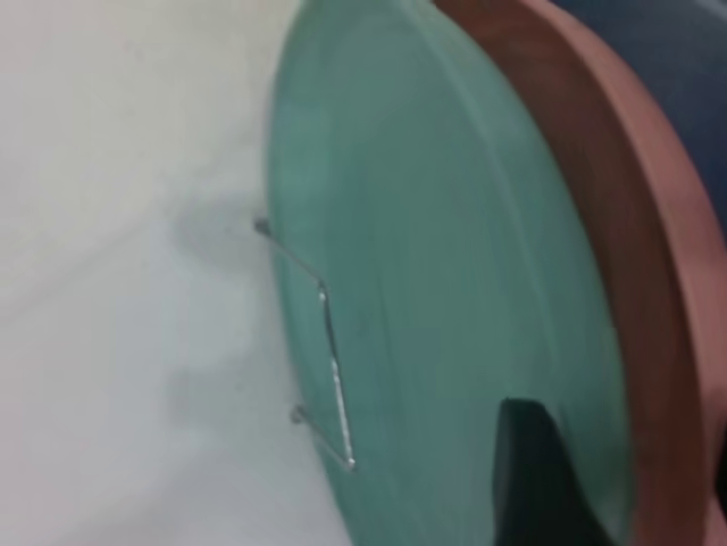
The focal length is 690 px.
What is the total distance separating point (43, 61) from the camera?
27.9 centimetres

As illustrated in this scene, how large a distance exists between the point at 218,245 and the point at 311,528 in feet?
0.457

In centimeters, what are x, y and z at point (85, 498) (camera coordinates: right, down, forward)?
(-11.6, 9.4, 29.9)

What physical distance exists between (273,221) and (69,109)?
93 mm

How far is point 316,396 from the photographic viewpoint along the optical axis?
30.9 cm

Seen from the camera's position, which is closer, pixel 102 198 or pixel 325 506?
pixel 102 198

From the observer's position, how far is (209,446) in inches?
12.21

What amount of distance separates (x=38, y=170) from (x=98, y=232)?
33mm

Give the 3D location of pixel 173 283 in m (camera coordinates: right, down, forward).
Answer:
(-0.080, 0.002, 0.300)

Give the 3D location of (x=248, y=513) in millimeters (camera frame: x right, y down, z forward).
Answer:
(-50, 107, 317)

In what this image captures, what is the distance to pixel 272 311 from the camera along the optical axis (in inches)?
12.27

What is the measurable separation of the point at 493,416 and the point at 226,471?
0.176 meters

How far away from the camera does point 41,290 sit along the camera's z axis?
0.287 meters

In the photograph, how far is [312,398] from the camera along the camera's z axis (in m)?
0.312

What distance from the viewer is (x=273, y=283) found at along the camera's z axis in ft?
1.019

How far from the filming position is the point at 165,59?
0.954 feet

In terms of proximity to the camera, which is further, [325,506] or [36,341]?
[325,506]

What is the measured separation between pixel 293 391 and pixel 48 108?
0.158 metres

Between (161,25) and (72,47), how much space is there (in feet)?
0.120

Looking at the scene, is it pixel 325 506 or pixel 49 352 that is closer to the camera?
pixel 49 352

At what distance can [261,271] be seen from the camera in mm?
309
